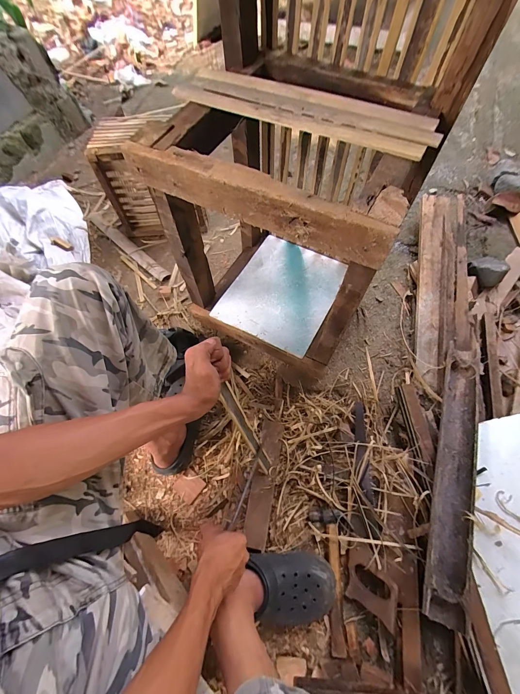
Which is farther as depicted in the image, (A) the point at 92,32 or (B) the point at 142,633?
(A) the point at 92,32

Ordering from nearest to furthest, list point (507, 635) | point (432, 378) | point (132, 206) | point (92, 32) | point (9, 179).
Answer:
1. point (507, 635)
2. point (432, 378)
3. point (132, 206)
4. point (9, 179)
5. point (92, 32)

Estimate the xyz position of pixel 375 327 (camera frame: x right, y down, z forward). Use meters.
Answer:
(0.358, -0.059, 0.903)

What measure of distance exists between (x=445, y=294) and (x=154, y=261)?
0.96 metres

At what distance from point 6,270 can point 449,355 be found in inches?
52.96

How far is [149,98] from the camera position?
163.2cm

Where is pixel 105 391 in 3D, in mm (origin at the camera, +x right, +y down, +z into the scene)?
(-219, 63, 415)

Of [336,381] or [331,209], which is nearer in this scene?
[331,209]

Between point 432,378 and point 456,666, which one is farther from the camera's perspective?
point 432,378

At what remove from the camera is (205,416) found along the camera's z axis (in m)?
0.81

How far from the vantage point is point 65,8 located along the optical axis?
169.5 centimetres

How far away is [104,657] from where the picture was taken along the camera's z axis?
1.049 feet

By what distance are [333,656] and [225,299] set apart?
81.8cm

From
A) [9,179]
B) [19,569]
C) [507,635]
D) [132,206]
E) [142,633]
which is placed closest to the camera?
[19,569]

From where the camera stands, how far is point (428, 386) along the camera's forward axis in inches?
30.45

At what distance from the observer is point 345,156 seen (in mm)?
651

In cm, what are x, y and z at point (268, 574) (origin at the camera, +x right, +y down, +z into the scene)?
(1.6, 44.6, 57.1)

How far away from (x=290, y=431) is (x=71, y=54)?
2.37 metres

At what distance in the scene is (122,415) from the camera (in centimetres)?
38.3

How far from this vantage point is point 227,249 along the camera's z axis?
1077mm

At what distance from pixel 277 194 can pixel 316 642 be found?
2.678 ft

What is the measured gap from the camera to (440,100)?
42.4cm

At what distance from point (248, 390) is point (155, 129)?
617 millimetres
